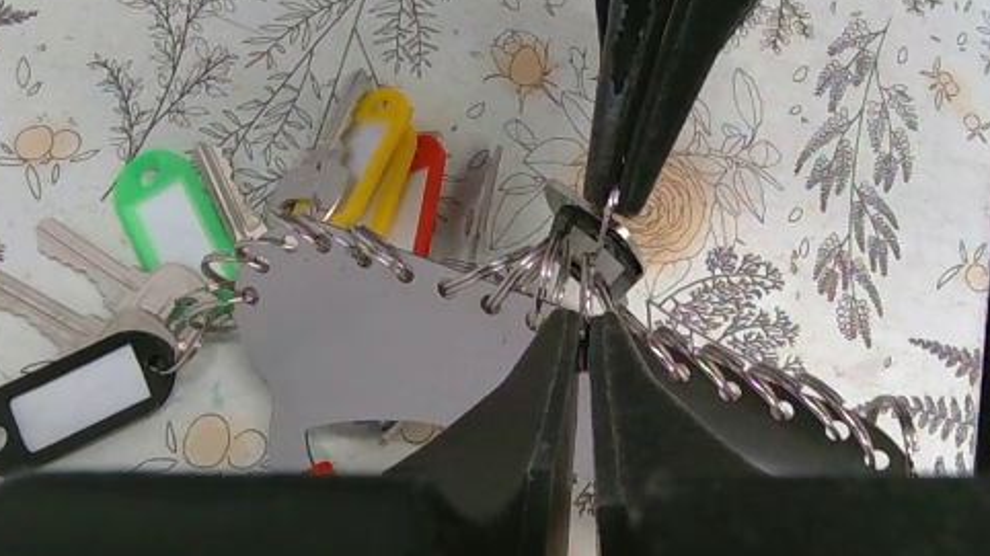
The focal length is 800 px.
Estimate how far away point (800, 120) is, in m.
0.24
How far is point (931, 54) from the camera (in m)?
0.26
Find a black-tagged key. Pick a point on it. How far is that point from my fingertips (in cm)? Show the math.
Where the fingertips would meet: pixel (580, 326), depth ≈ 14.9 cm
Black-tagged key: pixel (109, 384), depth ≈ 19.1 cm
Forward = object depth - fingertip depth = 19.1 - 14.9 = 4.2 cm
Right of the fingertips ≈ -11.5 cm
Down from the fingertips ≈ 2.0 cm
Distance = sqrt(forward^2 + right^2 + down^2) = sqrt(4.2^2 + (-11.5)^2 + 2.0^2) = 12.4 cm
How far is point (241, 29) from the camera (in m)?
0.23
